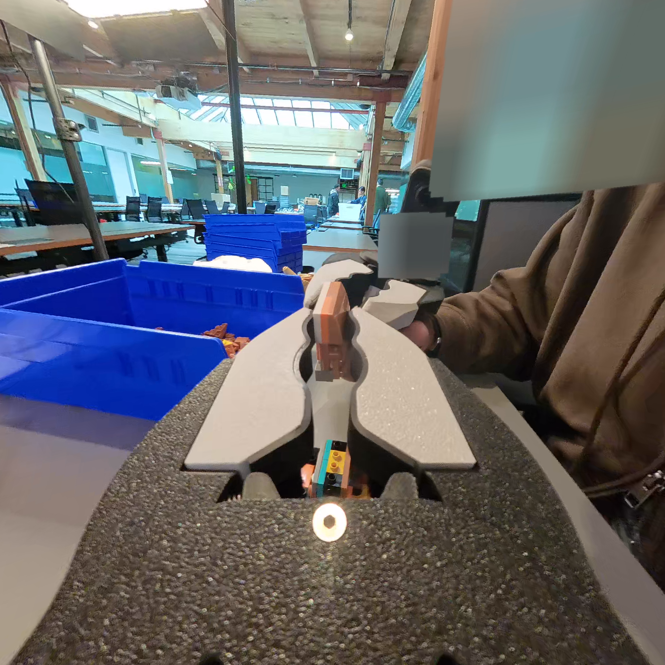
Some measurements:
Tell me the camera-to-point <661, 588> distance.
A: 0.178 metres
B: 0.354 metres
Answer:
A
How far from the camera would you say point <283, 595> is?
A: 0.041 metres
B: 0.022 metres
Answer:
A
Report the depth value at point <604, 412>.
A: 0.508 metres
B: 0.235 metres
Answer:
B
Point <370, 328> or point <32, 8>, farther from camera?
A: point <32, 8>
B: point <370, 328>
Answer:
A
